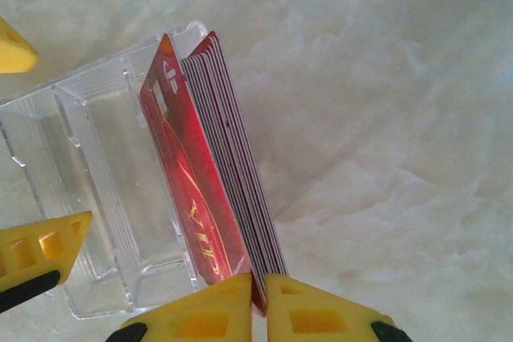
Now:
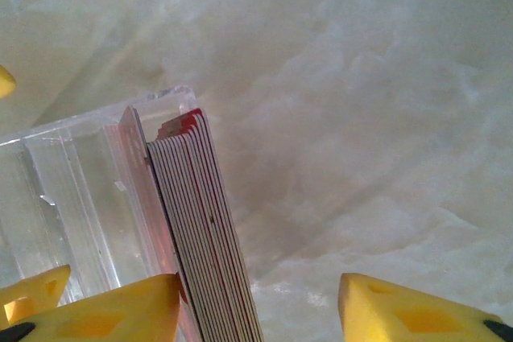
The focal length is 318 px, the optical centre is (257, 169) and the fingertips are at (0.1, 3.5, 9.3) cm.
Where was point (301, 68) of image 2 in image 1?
[269, 50]
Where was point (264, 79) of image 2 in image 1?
[238, 60]
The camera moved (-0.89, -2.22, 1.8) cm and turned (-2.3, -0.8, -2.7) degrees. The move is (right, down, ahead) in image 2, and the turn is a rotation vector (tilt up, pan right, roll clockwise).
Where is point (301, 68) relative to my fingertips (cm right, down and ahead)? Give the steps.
Match in image 1: (269, 50)
Lens distortion: small
With the camera's turn undone = (269, 50) rotated by (2.3, 0.8, 2.7) degrees = (280, 36)
Parallax in y = 36 - 68 = -32 px
Pixels from centre = 36 - 169 = -133 px
Depth = (focal length * move down - pixels from centre * move ahead) / parallax = (318 * (-2.22) - (-133) * 1.8) / (-32) = (-705.96 - (-239.4)) / (-32) = -466.56 / (-32) = 14.6 cm
Right of the camera = (x - centre x) * depth / focal length = (301 - 257) * 14.6 / 318 = 2.0 cm
Down from the camera = (y - centre y) * depth / focal length = (68 - 169) * 14.6 / 318 = -4.6 cm
From the fingertips = (right, down, depth) - fingertips = (2.0, -4.6, 14.6) - (0.1, 3.5, 9.3) = (1.9, -8.1, 5.3) cm
Would closing now pinch that exact spot? no
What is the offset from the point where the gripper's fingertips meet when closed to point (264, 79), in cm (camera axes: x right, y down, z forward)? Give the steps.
Match in image 1: (238, 60)
Lens distortion: small
With the camera's turn undone = (238, 60) rotated by (2.3, 0.8, 2.7) degrees = (248, 45)
Parallax in y = 45 - 79 = -34 px
Pixels from centre = 45 - 169 = -124 px
Depth = (focal length * move down - pixels from centre * move ahead) / parallax = (318 * (-2.22) - (-124) * 1.8) / (-34) = (-705.96 - (-223.2)) / (-34) = -482.76 / (-34) = 14.2 cm
Right of the camera = (x - centre x) * depth / focal length = (264 - 257) * 14.2 / 318 = 0.3 cm
Down from the camera = (y - centre y) * depth / focal length = (79 - 169) * 14.2 / 318 = -4.0 cm
From the fingertips = (right, down, depth) - fingertips = (0.3, -4.0, 14.2) - (0.1, 3.5, 9.3) = (0.2, -7.5, 4.9) cm
Would closing now pinch that exact spot? no
